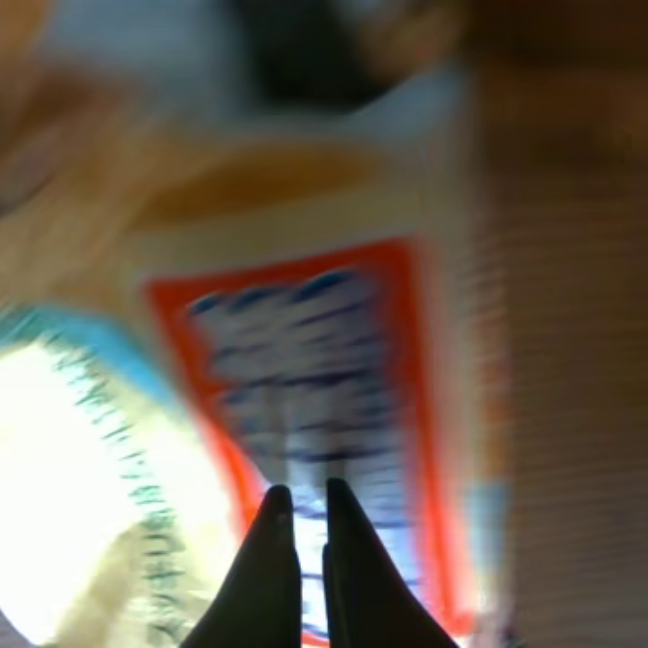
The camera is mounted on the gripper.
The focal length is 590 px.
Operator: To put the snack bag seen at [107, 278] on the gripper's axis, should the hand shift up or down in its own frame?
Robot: up
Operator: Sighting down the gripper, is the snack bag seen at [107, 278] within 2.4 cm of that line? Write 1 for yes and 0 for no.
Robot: 0
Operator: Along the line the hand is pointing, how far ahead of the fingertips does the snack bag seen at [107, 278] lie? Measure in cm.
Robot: 4.2 cm
